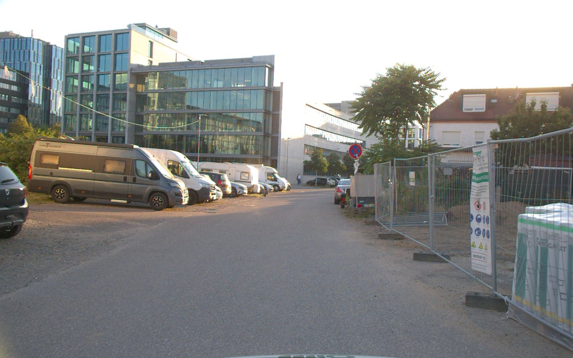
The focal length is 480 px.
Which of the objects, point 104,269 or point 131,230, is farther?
point 131,230

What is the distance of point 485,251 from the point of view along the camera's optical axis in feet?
21.0

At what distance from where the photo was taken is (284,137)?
249ft

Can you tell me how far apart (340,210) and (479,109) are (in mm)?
21507

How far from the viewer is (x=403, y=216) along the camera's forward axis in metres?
18.0

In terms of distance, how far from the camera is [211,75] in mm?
79707

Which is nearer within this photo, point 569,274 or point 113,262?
point 569,274

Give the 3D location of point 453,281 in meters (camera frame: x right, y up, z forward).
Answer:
(2.44, -1.52, 7.26)

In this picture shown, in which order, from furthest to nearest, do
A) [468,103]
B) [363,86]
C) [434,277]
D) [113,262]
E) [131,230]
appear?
[468,103]
[363,86]
[131,230]
[113,262]
[434,277]

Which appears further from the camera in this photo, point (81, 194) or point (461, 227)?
point (81, 194)

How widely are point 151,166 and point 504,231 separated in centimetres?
1644

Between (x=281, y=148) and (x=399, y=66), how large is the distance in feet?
175

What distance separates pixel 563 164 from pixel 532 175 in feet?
4.28

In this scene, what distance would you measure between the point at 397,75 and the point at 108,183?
12.9 m

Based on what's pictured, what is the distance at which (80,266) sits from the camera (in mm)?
7915

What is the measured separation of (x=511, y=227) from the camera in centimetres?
540

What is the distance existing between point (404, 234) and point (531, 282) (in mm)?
7526

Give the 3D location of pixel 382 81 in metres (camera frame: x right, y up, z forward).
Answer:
(3.97, 3.92, 20.89)

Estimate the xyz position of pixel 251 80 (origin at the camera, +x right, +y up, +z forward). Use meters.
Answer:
(-6.32, 14.56, 76.80)

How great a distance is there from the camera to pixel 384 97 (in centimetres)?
2047

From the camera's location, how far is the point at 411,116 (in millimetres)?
20115

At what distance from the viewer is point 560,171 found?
19.9 meters

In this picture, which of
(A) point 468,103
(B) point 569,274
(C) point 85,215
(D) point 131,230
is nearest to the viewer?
(B) point 569,274
